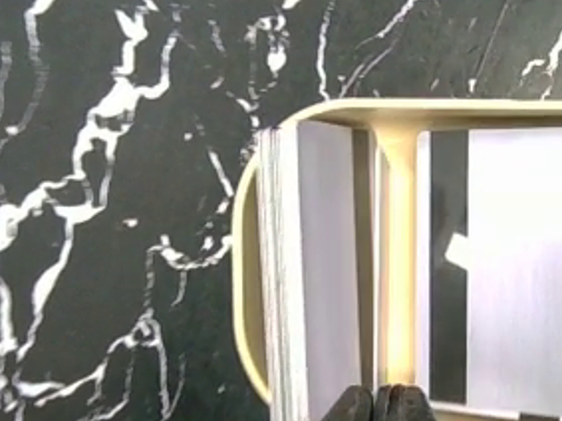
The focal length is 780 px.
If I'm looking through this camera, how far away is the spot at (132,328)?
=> 308 millimeters.
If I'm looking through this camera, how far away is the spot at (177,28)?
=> 296 millimeters.
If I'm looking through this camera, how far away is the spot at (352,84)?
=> 271 millimeters.
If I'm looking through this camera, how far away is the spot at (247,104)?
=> 286 millimeters.
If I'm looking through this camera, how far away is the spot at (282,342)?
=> 219 millimeters.
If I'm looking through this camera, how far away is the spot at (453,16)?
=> 256 millimeters.
